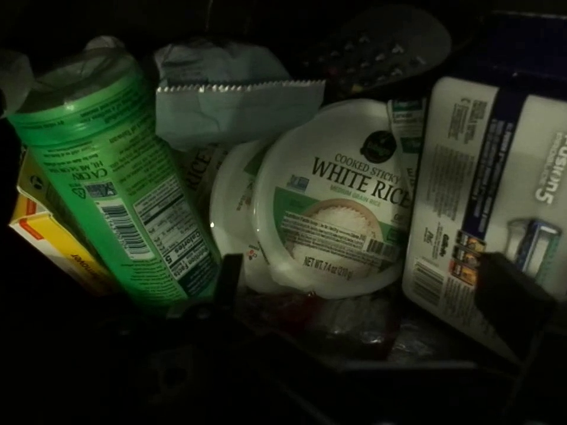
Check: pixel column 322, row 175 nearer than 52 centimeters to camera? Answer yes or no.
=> yes
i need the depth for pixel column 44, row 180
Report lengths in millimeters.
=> ~245 millimeters
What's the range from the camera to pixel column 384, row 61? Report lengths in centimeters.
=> ~21.7 centimeters
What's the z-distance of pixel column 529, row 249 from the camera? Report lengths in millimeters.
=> ~196 millimeters
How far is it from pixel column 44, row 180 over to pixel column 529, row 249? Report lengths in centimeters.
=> ~25.3 centimeters
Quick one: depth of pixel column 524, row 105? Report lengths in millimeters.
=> ~178 millimeters
